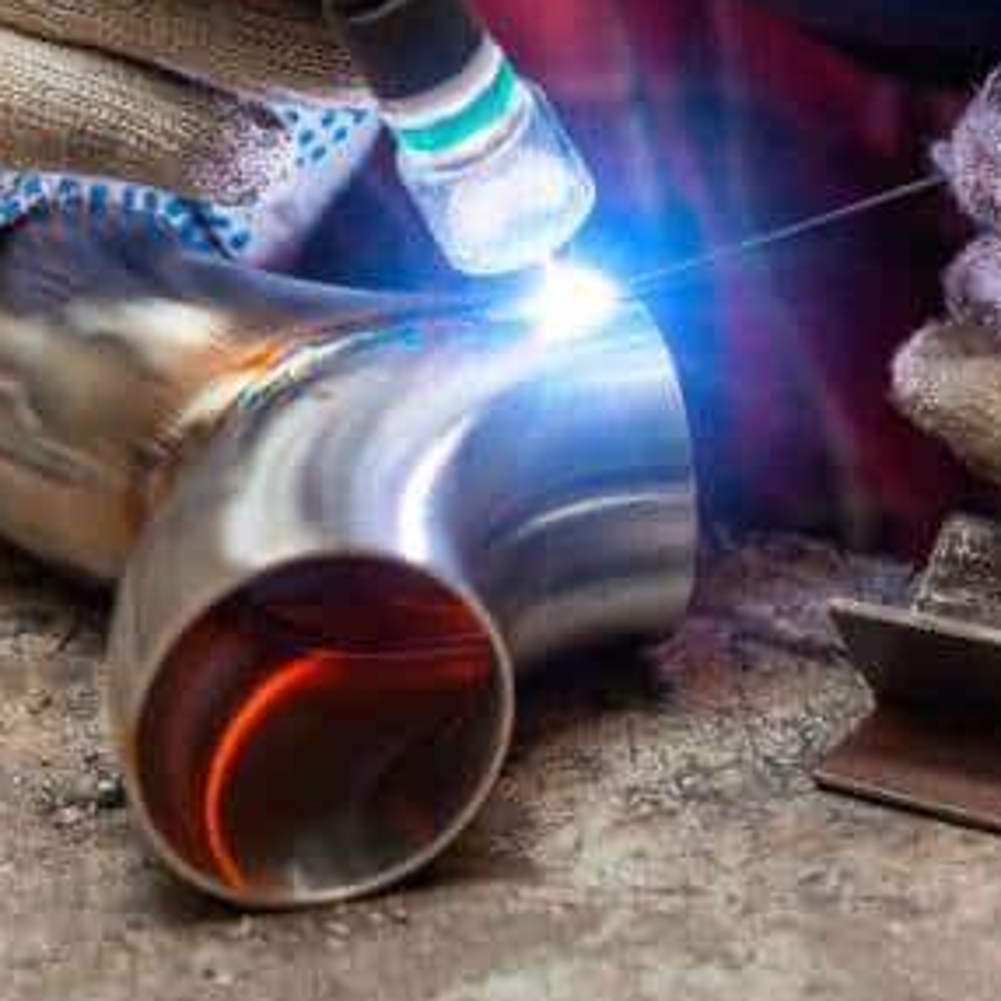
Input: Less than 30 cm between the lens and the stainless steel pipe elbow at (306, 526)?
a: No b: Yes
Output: a: No
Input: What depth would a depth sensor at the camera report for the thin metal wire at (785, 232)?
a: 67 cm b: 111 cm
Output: a: 67 cm
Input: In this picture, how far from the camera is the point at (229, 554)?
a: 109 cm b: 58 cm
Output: b: 58 cm
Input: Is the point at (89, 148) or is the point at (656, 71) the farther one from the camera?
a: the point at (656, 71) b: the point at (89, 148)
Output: a: the point at (656, 71)
